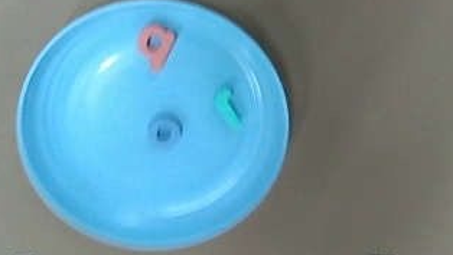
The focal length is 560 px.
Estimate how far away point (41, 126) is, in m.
0.414
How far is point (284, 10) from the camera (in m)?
0.422
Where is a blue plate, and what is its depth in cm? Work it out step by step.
Location: (152, 123)
Opposite edges: (18, 124), (287, 124)
Size in the image = 287 - 18 = 269 px
Physical size ~ 19.7 cm
Depth = focal length * physical size / size in the image = 560 * 19.7 / 269 = 41.0 cm
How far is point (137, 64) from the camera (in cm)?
41.8
